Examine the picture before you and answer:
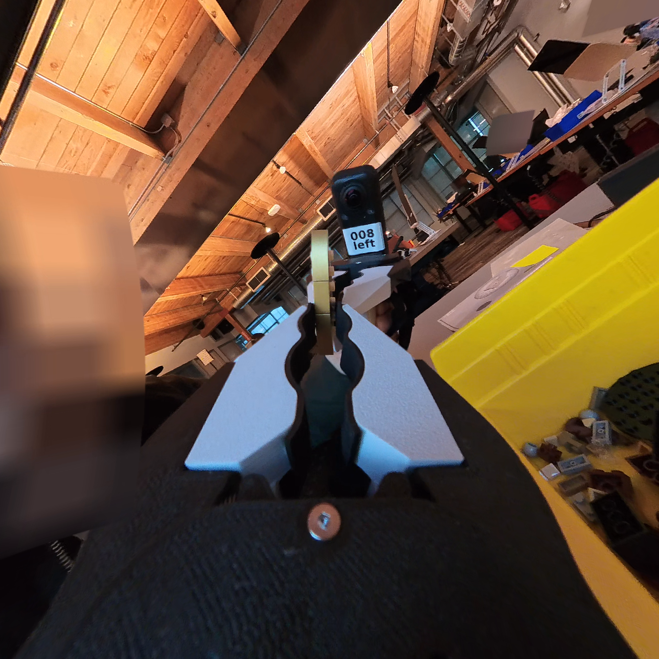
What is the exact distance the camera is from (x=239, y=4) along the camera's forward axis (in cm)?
244.3

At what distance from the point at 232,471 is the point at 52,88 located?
323.4cm

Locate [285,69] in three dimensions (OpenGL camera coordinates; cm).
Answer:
(-40.1, 238.8, -253.6)

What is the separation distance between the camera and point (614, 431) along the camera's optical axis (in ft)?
0.556

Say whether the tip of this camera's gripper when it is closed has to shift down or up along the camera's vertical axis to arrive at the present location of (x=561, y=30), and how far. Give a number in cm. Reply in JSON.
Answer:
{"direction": "up", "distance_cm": 496.0}

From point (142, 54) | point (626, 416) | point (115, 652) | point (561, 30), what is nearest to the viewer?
point (115, 652)

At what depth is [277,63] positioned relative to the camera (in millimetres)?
2531

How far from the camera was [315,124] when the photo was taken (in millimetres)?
4743

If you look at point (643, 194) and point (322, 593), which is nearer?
point (322, 593)

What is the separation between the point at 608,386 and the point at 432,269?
4450mm

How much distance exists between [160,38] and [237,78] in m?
0.624

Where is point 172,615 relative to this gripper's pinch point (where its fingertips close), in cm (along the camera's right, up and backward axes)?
(-2.1, -5.5, 11.3)

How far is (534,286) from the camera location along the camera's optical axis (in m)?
0.195

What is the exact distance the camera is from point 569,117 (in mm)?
2035

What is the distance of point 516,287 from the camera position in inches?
7.85

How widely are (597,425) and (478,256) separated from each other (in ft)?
15.151

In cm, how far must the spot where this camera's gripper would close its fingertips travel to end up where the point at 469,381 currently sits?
13.1

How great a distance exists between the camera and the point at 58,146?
7.788 ft

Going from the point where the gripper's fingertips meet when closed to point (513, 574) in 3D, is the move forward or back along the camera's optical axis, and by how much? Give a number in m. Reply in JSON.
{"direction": "back", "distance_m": 0.109}

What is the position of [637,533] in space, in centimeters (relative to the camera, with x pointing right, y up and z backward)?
(12.7, -8.4, -11.4)

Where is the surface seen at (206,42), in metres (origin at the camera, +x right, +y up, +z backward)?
(-1.134, 2.635, -2.540)

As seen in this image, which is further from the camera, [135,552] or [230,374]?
[230,374]

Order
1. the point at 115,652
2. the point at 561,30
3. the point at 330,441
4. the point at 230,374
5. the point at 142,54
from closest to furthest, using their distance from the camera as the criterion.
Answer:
the point at 115,652
the point at 230,374
the point at 330,441
the point at 142,54
the point at 561,30

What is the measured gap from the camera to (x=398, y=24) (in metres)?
4.219

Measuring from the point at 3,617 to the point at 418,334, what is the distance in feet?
2.195

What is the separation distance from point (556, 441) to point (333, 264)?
0.736 feet
